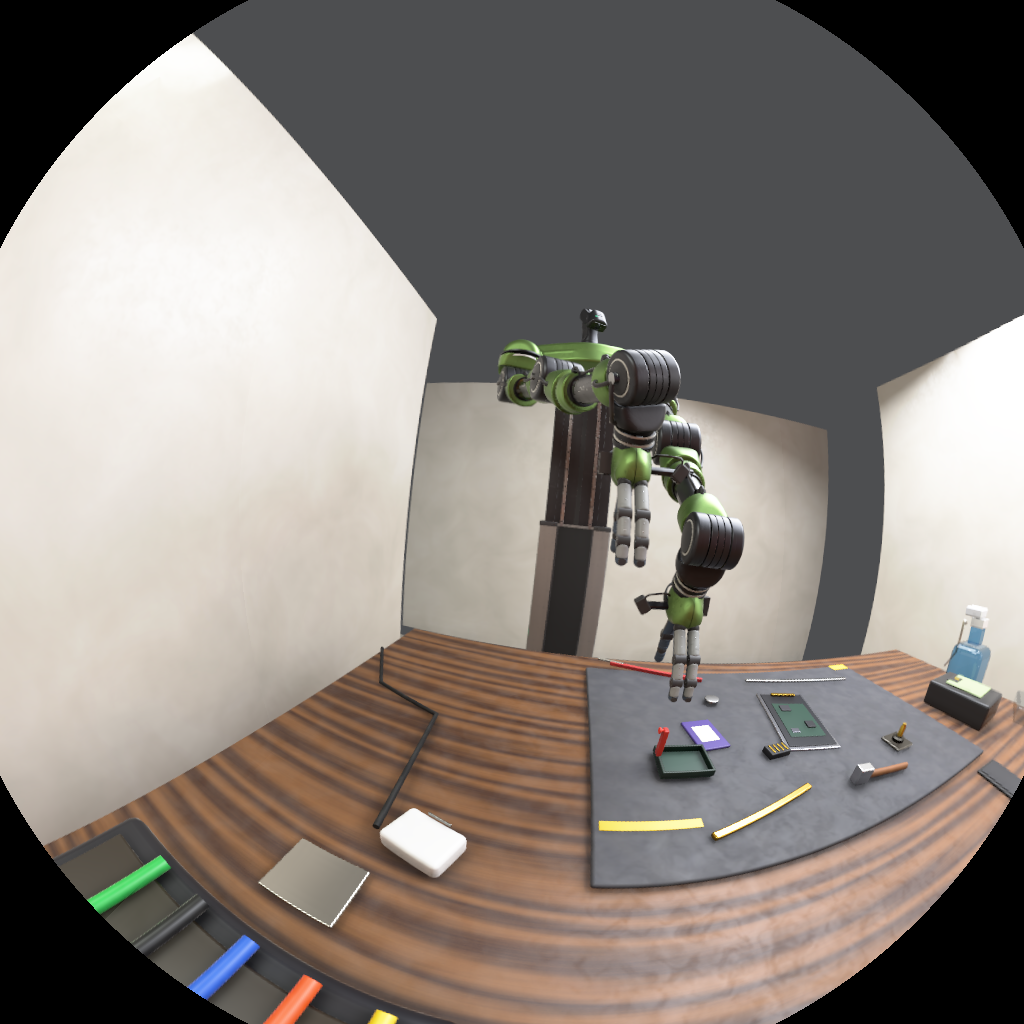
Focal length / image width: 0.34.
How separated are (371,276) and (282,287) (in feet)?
1.74

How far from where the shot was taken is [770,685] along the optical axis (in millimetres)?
716

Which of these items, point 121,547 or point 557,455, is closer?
point 121,547

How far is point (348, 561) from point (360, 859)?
1234 mm

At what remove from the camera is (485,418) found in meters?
2.95

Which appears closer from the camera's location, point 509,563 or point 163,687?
point 163,687

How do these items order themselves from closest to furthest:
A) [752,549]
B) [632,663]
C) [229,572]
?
[229,572] → [632,663] → [752,549]

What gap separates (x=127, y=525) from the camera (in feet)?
1.36

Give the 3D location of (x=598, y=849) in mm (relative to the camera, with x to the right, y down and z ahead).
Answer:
(112, 436, 287)

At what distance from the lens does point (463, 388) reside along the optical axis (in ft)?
9.81

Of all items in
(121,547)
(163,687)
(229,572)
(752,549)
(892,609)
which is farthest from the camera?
(752,549)

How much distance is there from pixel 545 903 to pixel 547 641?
97.8 centimetres

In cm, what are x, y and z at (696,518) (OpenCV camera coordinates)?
(23.6, 0.8, 40.1)

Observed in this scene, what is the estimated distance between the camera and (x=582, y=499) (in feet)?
3.85

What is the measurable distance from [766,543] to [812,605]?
902 mm

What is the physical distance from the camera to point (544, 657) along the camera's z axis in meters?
1.00

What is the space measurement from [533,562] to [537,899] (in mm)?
2650

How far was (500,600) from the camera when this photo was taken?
9.528ft

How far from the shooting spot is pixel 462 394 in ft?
9.81

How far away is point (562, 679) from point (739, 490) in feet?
8.47

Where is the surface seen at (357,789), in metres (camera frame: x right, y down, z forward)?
(-0.230, 0.414, 0.365)

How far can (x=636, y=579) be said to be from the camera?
2.71 meters

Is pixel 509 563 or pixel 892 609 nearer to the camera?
pixel 892 609
